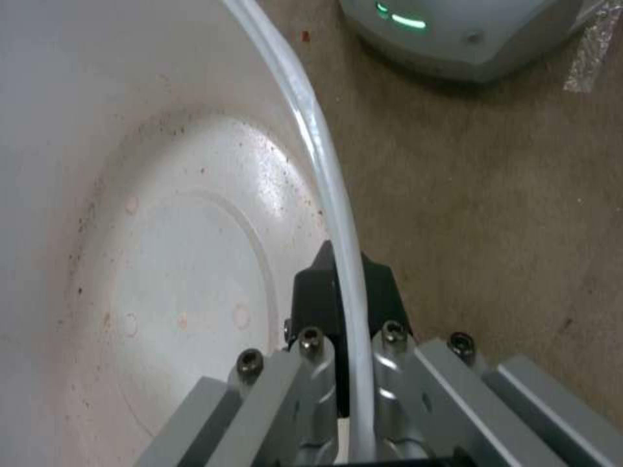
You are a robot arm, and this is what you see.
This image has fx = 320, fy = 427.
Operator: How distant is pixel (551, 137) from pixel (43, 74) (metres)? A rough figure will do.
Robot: 0.77 metres.
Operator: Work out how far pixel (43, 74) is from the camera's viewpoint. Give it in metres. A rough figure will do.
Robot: 0.17 metres.
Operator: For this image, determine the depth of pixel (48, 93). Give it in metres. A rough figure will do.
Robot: 0.18 metres.
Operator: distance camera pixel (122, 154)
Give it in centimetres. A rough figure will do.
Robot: 21 centimetres.
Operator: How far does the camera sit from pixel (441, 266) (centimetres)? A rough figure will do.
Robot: 69 centimetres.
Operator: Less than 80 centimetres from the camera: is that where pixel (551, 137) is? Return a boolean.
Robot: True
